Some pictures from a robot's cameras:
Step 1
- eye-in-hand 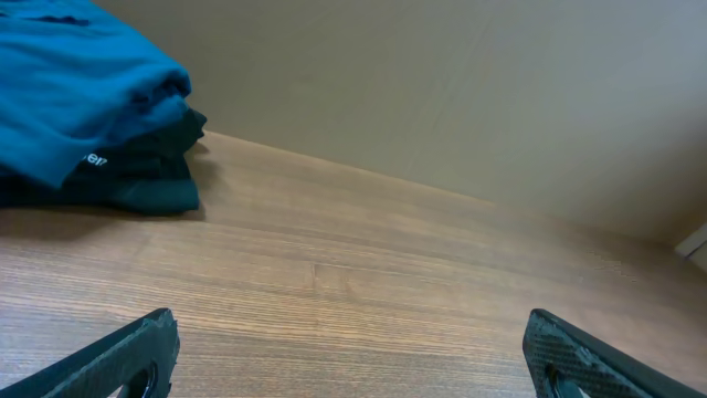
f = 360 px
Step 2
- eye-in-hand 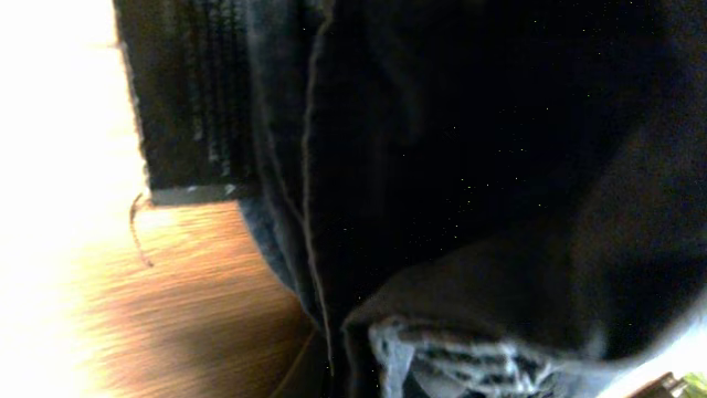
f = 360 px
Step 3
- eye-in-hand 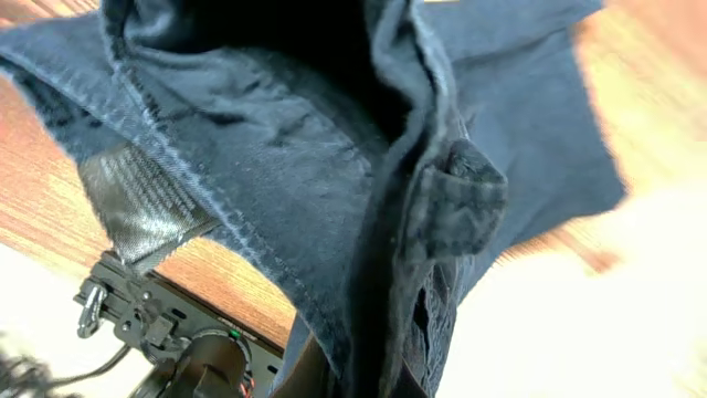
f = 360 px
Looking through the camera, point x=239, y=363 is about three hundred twenty-one millimetres away.
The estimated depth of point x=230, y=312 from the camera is three hundred eighty-one millimetres.
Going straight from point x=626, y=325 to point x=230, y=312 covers four hundred sixty-four millimetres.
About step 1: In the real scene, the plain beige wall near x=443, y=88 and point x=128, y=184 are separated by four hundred seventy-six millimetres, point to point.
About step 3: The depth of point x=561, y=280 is four hundred eleven millimetres.
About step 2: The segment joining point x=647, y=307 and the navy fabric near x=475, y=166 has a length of fifty-nine millimetres.
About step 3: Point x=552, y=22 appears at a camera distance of three hundred fifty-nine millimetres.
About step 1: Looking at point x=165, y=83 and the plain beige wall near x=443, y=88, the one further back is the plain beige wall near x=443, y=88.
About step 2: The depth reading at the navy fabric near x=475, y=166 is one hundred one millimetres.
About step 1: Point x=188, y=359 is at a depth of two hundred fifty-six millimetres.
